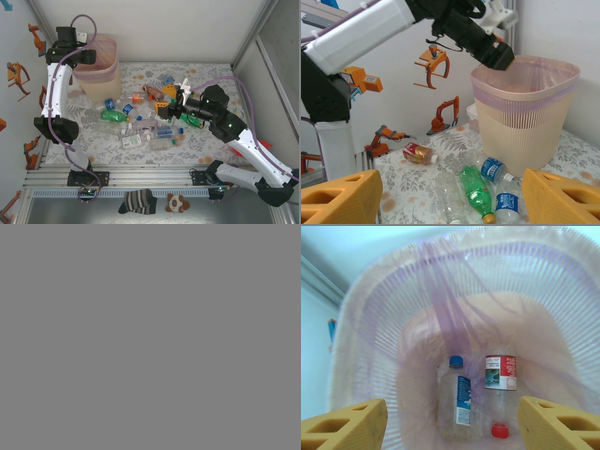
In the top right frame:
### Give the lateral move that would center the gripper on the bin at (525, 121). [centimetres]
17.4 cm right

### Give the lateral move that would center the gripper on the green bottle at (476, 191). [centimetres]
6.6 cm right

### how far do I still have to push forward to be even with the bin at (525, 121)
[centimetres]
30.8 cm

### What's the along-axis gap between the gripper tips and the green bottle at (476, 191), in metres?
0.272 m

